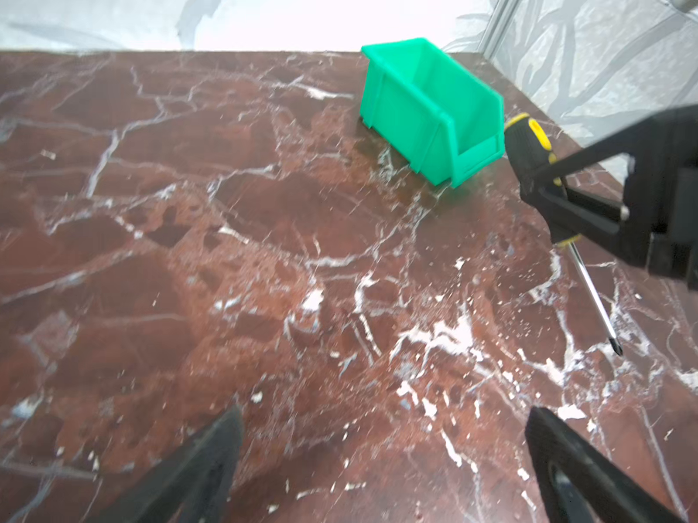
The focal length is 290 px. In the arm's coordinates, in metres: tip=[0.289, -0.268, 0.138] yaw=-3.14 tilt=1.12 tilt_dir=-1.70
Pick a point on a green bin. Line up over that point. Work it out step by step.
Green bin: at (430, 107)
Spot straight below the gripper: (330, 461)
Offset right in the picture ≈ 0.065 m
Offset up in the picture ≈ 0.291 m
Picture right, in the arm's axes = (cos(yaw), sin(yaw)) = (cos(-3.14), sin(-3.14)) = (-1.000, -0.002)
Picture up, in the arm's axes = (-sin(yaw), cos(yaw)) = (0.002, -1.000)
Move = offset right × picture right + offset up × picture up = 0.065 × (-1.000, -0.002) + 0.291 × (0.002, -1.000) = (-0.064, -0.291) m
Target = tip + move = (0.289, -0.268) + (-0.064, -0.291) = (0.225, -0.559) m
Length of the move = √((-0.064)² + (-0.291)²) = 0.298 m
Already lined up (within 0.02 m)? 0.298 ≥ 0.02, so no
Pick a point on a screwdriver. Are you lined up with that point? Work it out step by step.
Screwdriver: at (526, 140)
Spot straight below the gripper: (330, 461)
Offset right in the picture ≈ 0.090 m
Offset up in the picture ≈ 0.153 m
Picture right, in the arm's axes = (cos(yaw), sin(yaw)) = (cos(-3.14), sin(-3.14)) = (-1.000, -0.002)
Picture up, in the arm's axes = (-sin(yaw), cos(yaw)) = (0.002, -1.000)
Move = offset right × picture right + offset up × picture up = 0.090 × (-1.000, -0.002) + 0.153 × (0.002, -1.000) = (-0.090, -0.153) m
Target = tip + move = (0.289, -0.268) + (-0.090, -0.153) = (0.199, -0.421) m
Length of the move = √((-0.090)² + (-0.153)²) = 0.178 m
Lined up (within 0.02 m)? 0.178 ≥ 0.02, so no
